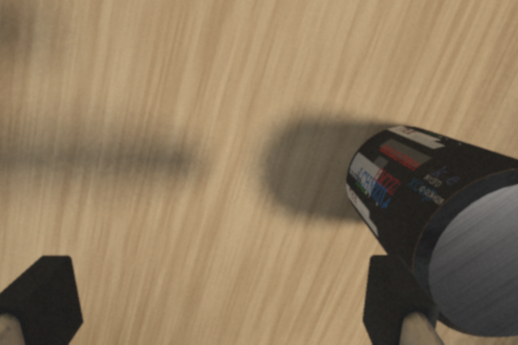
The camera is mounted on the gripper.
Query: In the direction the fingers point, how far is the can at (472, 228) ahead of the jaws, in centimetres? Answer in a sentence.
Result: The fingertips would come level with the can at (472, 228) after a forward move of 2.0 cm.
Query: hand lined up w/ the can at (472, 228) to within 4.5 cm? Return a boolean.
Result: False
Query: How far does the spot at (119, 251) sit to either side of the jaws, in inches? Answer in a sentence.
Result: In the left-right direction, the spot at (119, 251) is displaced from the claw by 3.6 in left.
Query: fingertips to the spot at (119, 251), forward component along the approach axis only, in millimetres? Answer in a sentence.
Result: Projected onto the approach axis, the distance from the fingertips to the spot at (119, 251) comes to 131 mm.
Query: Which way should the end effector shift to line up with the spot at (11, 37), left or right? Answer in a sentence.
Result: With the gripper as reference, the spot at (11, 37) sits to the left.
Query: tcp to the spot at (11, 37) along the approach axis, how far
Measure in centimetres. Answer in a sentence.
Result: The fingertips would come level with the spot at (11, 37) after a forward move of 13.5 cm.
